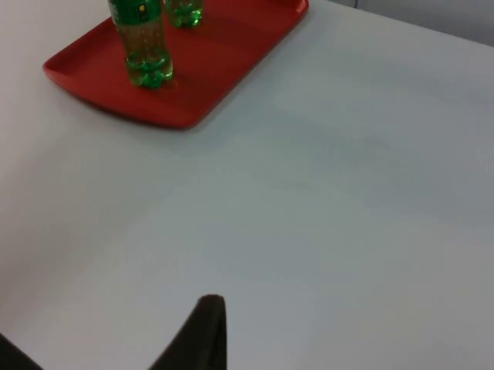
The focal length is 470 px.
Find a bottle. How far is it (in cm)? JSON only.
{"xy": [137, 19], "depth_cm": 56.5}
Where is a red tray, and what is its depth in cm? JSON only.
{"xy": [214, 53], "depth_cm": 68.9}
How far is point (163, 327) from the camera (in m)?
0.420
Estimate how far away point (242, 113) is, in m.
0.606
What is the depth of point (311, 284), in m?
0.442
